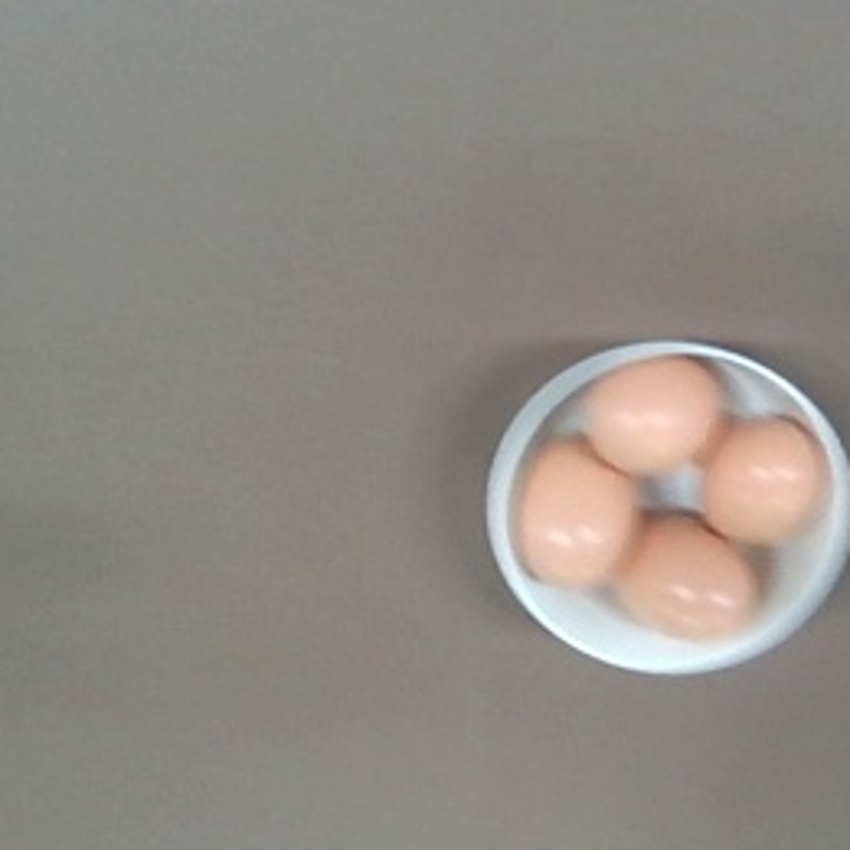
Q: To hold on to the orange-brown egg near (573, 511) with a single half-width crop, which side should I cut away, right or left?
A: left
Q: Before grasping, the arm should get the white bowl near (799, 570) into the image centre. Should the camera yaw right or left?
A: right
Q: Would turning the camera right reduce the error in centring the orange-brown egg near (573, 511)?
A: yes
